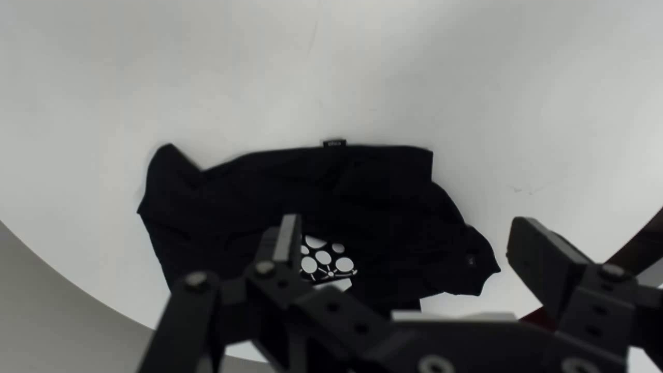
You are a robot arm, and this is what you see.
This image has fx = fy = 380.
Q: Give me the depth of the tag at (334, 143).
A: 42 centimetres
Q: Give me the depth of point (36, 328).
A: 66 centimetres
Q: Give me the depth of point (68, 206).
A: 53 centimetres
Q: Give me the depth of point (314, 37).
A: 39 centimetres
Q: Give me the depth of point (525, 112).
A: 38 centimetres
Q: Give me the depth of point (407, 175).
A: 40 centimetres
